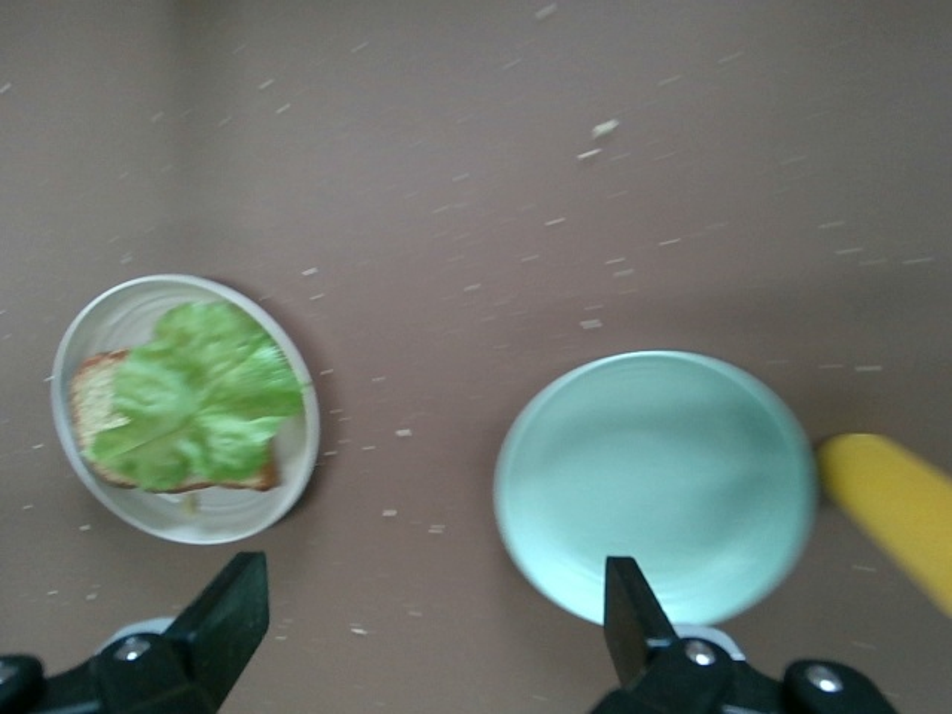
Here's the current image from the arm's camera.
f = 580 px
Input: With depth held fixed, what translation aligns the gripper with the green lettuce leaf at pixel (192, 393) in m?
Output: 0.190 to the left, then 0.008 up
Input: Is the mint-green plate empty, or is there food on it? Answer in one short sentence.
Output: The mint-green plate is empty.
Input: Looking at the image, how far left or right of the fingertips is the beige plate at pixel (290, 473) in m?
Output: 0.125 to the left
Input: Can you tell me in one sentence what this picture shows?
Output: A two-fingered gripper is above a brown speckled surface holding a plate with lettuce on bread, a mint-green plate, and a yellow object at the right edge.
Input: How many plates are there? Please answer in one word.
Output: Two
Input: What lateral correction lines the TCP up with the mint-green plate at pixel (653, 482) in m?
Output: 0.133 to the right
